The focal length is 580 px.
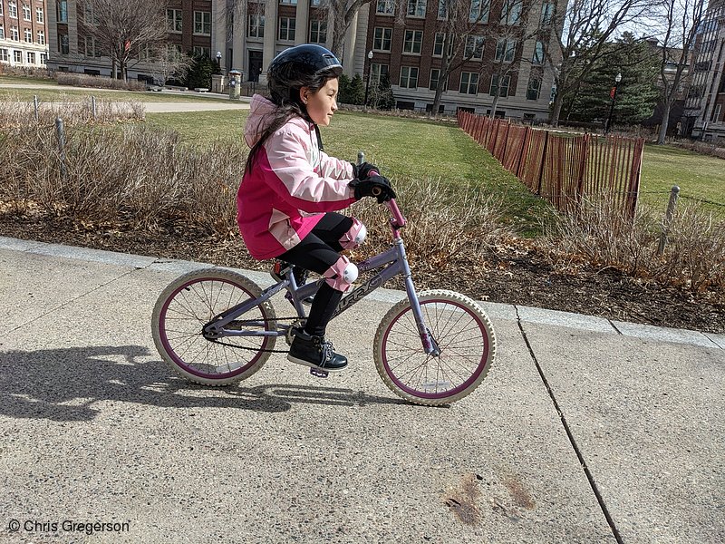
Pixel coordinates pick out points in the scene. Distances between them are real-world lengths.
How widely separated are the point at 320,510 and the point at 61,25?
265ft

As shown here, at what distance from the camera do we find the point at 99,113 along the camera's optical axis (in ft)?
55.6

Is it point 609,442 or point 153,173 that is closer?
point 609,442

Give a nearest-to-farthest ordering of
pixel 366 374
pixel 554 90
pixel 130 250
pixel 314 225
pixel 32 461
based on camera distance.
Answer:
pixel 32 461 → pixel 314 225 → pixel 366 374 → pixel 130 250 → pixel 554 90

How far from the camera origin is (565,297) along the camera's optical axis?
212 inches

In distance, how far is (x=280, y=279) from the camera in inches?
130

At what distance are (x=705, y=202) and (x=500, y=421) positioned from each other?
11702mm

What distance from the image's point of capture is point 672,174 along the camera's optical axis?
21.3 meters

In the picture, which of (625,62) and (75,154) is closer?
(75,154)

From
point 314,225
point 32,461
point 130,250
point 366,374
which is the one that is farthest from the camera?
point 130,250

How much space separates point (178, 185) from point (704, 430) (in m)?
5.59

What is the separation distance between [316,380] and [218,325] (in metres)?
0.73

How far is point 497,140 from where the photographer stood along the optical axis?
69.2ft

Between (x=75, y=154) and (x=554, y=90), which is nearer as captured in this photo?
(x=75, y=154)

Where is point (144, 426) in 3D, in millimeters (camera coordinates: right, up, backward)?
(-1143, -810, -3035)

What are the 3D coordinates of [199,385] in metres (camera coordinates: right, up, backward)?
(-0.99, -0.69, -3.52)

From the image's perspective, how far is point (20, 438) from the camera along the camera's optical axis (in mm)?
2830

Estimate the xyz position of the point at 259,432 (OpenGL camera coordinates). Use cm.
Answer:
(-55, -85, -308)

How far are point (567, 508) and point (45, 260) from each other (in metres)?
4.92

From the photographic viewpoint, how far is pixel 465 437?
3.16m

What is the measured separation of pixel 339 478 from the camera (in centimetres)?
275

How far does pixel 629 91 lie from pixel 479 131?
3871 centimetres

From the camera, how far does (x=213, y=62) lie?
5938 cm
